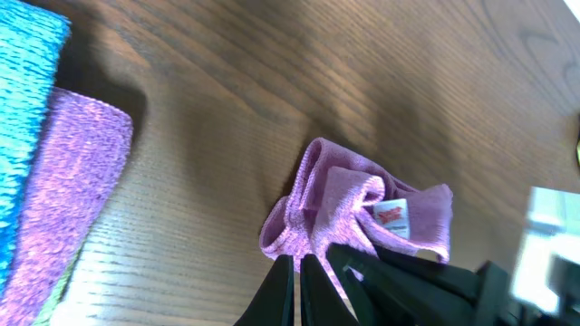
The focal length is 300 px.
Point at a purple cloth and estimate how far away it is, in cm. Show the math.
Position in the image: (85, 141)
Edge pixels: (41, 308), (95, 100)
Apparent size = sqrt((95 - 41)**2 + (308 - 100)**2) = 215 px
Actual size ~ 10.3 cm
Distance = focal length * actual size / apparent size = 300 * 10.3 / 215 = 14.4 cm
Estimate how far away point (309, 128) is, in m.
0.248
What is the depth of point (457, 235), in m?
0.356
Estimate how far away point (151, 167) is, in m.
0.194
